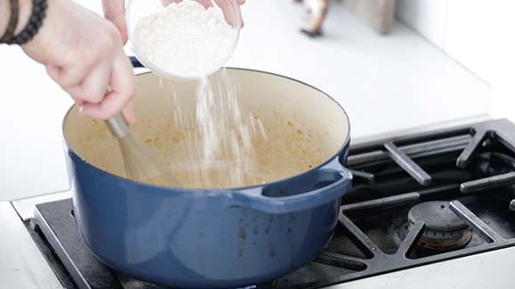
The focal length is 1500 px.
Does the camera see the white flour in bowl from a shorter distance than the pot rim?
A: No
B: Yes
A
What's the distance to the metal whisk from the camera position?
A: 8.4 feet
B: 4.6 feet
B
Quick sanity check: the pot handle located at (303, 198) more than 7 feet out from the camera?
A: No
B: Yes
A
